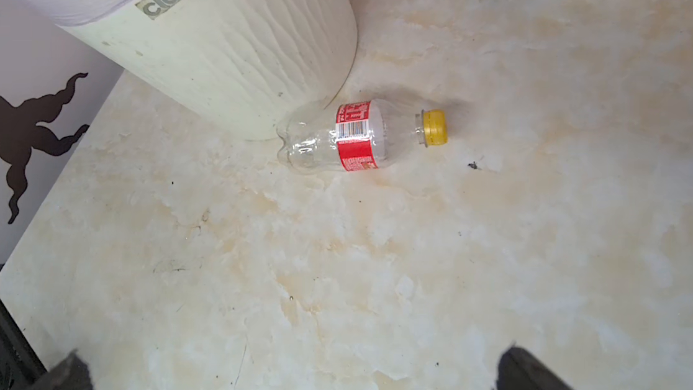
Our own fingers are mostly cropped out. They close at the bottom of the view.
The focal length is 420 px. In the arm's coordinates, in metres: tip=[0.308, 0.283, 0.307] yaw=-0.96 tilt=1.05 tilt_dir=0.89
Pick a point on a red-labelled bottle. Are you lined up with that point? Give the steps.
Red-labelled bottle: pixel (358, 136)
Going straight down, the gripper lands at: (452, 383)
Offset right in the image: about -0.038 m
Offset up in the image: about 0.183 m
Image right, in the arm's axes = (cos(yaw), sin(yaw)) = (cos(-0.96), sin(-0.96)) = (0.574, -0.819)
Image up, in the arm's axes = (-sin(yaw), cos(yaw)) = (0.819, 0.574)
Move = offset right * image right + offset up * image up = -0.038 * (0.574, -0.819) + 0.183 * (0.819, 0.574) = (0.128, 0.136) m
New position = tip + move = (0.308, 0.283) + (0.128, 0.136) = (0.436, 0.419) m
Distance to move = sqrt(0.128^2 + 0.136^2) = 0.187 m
Lined up (within 0.02 m)? 0.187 >= 0.02, so no
